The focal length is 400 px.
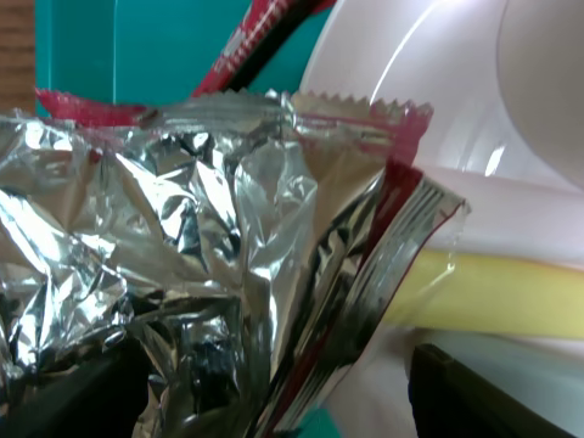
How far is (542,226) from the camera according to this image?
9.5cm

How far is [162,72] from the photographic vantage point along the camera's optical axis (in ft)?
0.383

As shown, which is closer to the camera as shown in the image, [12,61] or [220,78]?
[220,78]

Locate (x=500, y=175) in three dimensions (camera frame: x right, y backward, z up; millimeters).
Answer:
(50, -97, 10)

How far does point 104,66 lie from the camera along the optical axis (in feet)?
0.391

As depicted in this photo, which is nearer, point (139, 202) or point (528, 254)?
point (139, 202)

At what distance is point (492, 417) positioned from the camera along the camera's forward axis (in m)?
0.063

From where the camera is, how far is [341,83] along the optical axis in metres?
0.093

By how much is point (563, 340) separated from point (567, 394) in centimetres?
1.3

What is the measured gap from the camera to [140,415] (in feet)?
0.268

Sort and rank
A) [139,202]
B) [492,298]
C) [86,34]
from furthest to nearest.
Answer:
[86,34] → [492,298] → [139,202]

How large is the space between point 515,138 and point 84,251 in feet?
0.322

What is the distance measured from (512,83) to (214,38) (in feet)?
0.259

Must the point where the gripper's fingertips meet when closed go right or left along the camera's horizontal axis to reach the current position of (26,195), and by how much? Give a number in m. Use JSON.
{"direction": "left", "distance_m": 0.048}

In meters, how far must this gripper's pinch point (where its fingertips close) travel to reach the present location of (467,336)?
0.047

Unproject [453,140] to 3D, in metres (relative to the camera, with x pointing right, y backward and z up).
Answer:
(0.039, -0.097, 0.019)

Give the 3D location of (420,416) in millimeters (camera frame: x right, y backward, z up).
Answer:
(29, -91, -45)

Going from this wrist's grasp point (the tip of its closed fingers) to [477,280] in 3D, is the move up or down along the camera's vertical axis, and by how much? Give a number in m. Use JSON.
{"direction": "up", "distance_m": 0.019}

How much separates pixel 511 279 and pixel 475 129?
36 mm

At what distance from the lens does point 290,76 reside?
0.354 ft

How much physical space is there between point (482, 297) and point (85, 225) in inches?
3.48

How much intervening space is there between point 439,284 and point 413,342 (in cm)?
1.8

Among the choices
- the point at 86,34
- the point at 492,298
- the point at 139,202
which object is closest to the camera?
the point at 139,202

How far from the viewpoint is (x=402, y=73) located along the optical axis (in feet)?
0.316

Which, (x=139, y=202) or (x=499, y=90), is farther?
(x=499, y=90)

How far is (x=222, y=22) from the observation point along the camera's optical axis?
112 mm

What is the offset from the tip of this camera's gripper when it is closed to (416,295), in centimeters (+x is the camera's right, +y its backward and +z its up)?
(3.4, 0.0, 1.6)
